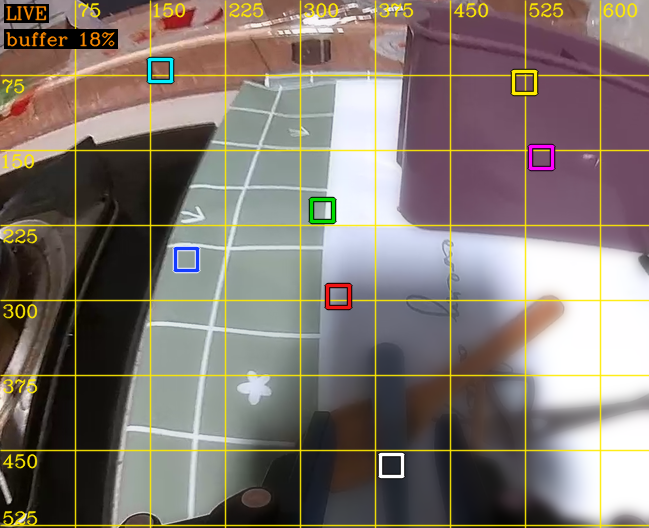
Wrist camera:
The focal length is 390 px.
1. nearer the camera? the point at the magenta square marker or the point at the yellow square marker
Looks like the point at the yellow square marker.
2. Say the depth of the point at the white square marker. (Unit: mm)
Roughly 126 mm.
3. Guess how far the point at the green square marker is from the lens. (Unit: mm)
Roughly 218 mm from the viewpoint.
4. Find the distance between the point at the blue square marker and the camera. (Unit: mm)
The point at the blue square marker sits about 194 mm away.
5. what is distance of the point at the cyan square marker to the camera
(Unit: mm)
About 318 mm from the camera.
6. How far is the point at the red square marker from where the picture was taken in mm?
The depth is 181 mm.
